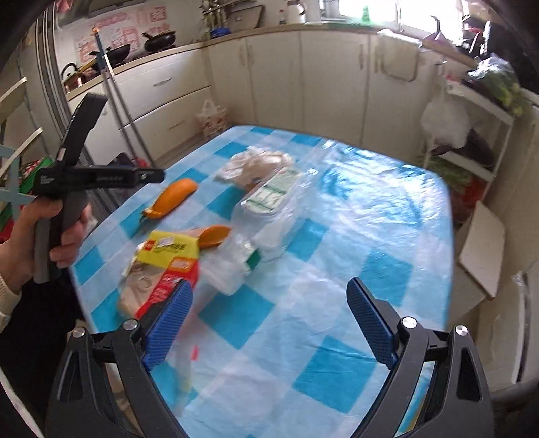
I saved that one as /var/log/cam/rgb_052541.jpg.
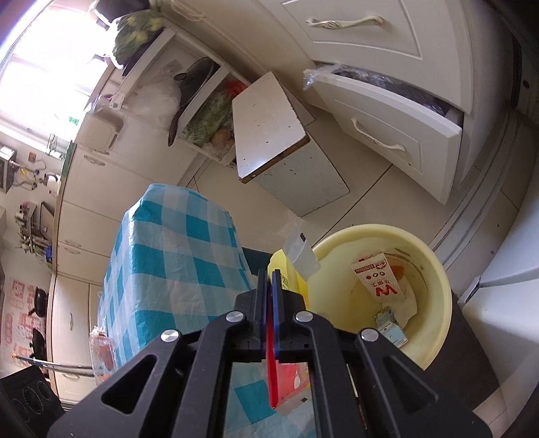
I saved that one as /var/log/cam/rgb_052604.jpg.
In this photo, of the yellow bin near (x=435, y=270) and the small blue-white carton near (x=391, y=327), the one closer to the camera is the yellow bin.
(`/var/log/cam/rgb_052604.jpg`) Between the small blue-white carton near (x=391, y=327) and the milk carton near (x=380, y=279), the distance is 9.7 cm.
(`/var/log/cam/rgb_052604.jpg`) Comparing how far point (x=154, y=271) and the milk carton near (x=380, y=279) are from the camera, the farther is the milk carton near (x=380, y=279).
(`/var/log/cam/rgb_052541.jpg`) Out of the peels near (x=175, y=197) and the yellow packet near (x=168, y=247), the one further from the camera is the peels.
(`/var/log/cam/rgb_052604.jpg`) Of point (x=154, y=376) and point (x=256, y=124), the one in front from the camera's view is point (x=154, y=376).
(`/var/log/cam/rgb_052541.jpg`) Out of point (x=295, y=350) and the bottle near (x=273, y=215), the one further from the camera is the bottle near (x=273, y=215).
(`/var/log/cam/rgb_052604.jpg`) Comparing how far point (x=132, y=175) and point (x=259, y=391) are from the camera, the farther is point (x=132, y=175).
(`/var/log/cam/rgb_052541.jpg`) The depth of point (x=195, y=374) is 14.0 cm.
